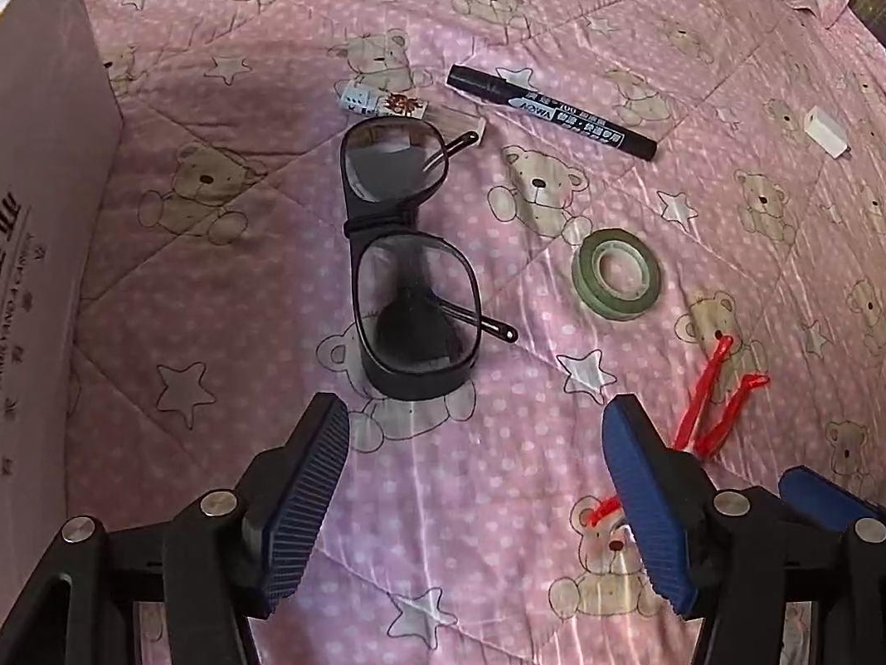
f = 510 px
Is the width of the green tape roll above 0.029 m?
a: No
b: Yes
b
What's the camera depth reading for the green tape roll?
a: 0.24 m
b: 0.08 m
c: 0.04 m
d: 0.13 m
a
